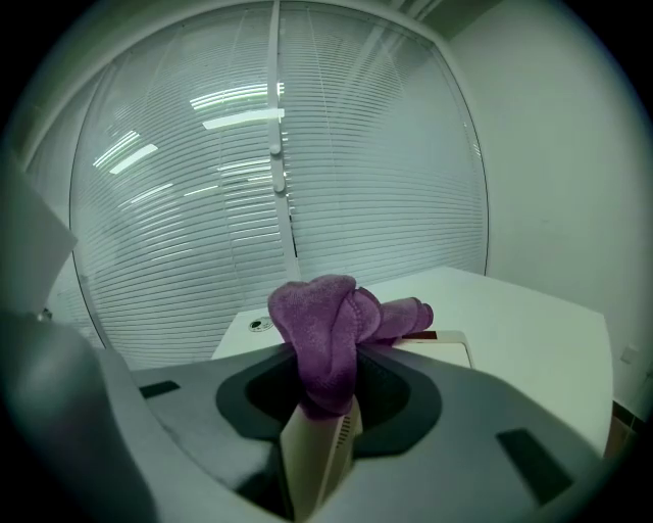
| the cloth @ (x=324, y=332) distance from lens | 8.6 cm. |
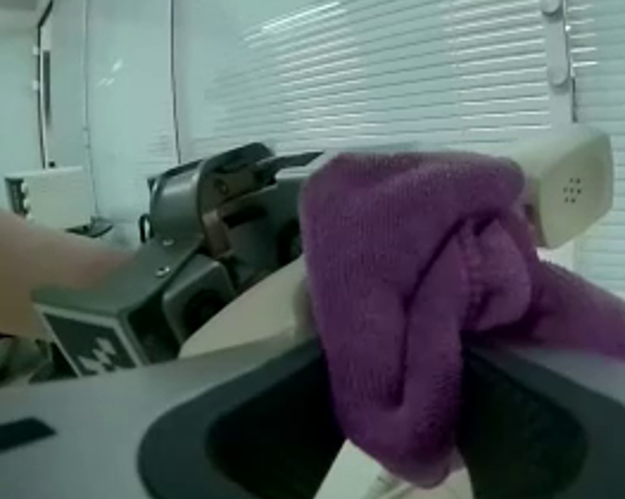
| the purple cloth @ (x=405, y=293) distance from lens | 9.1 cm. |
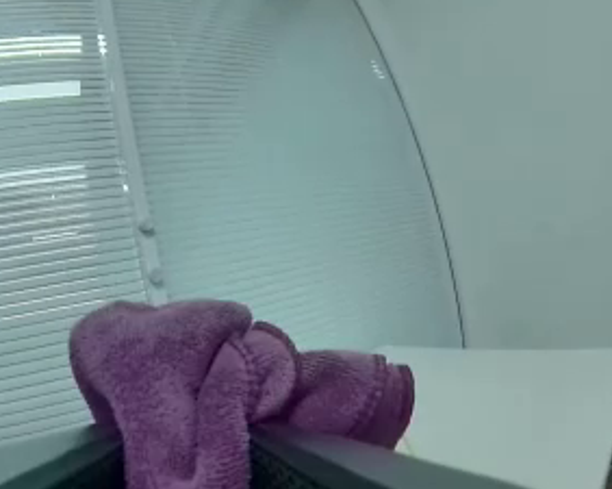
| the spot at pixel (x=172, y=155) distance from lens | 69.4 cm. |
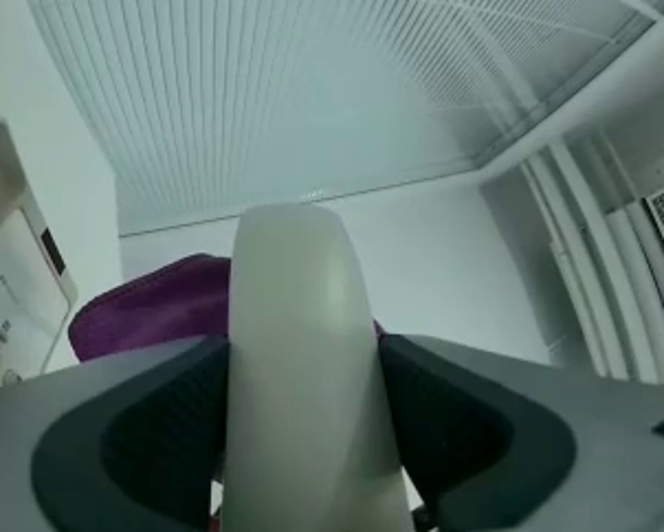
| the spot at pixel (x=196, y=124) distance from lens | 64.5 cm. |
